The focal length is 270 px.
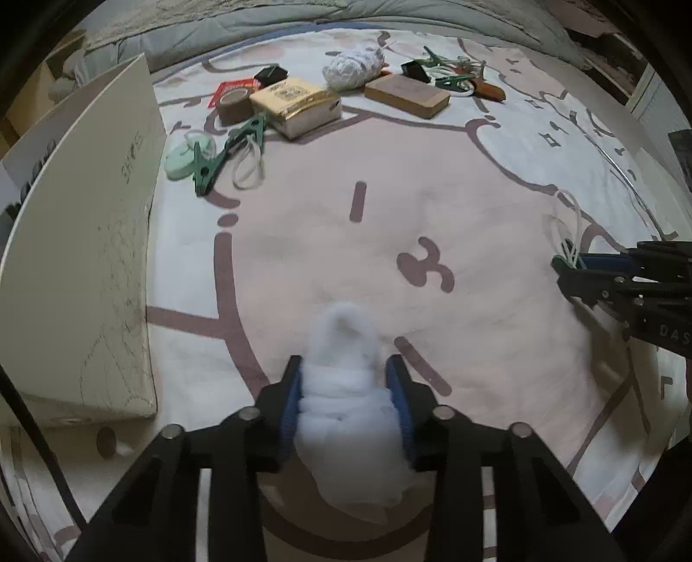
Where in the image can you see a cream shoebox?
(87, 259)

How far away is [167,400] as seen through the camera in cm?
11.7

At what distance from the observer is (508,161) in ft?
0.589

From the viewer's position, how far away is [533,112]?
226 mm

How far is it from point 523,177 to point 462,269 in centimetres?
12.5

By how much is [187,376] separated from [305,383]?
0.239 feet

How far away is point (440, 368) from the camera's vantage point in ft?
0.401

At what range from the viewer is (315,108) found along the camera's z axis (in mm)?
174

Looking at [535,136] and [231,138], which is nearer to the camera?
[231,138]

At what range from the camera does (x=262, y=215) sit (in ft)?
0.512

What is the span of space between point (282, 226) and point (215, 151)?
0.387 feet

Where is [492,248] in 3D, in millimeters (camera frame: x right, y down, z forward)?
(93, -30, 146)

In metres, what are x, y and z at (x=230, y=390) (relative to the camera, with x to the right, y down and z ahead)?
(-0.056, 0.047, 0.119)

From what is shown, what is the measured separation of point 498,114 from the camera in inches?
8.39

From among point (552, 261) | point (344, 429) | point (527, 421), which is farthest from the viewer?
point (552, 261)

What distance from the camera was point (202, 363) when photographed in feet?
0.408

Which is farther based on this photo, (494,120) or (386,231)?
(494,120)

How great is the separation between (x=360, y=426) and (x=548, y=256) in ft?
0.541
